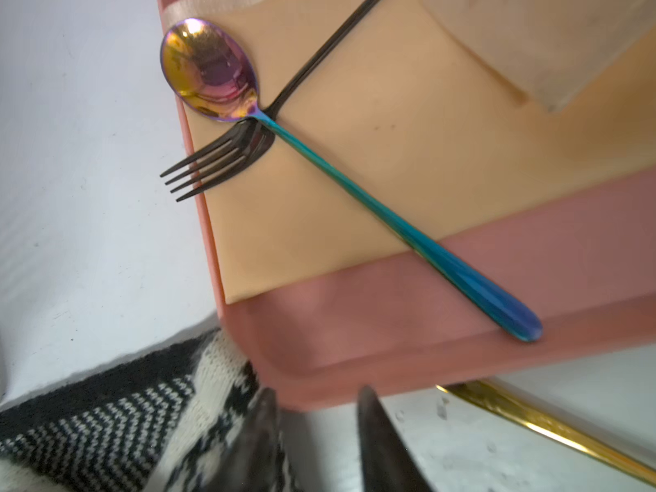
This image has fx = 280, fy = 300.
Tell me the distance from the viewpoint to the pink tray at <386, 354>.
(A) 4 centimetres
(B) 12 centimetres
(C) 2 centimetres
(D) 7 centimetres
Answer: (B) 12 centimetres
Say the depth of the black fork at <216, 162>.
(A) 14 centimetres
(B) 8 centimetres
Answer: (A) 14 centimetres
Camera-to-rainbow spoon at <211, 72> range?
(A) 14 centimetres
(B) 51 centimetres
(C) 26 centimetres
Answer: (A) 14 centimetres
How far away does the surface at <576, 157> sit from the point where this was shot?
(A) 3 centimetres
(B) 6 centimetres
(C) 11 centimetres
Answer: (C) 11 centimetres
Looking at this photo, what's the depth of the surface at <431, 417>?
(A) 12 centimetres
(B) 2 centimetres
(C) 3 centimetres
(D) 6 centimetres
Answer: (A) 12 centimetres
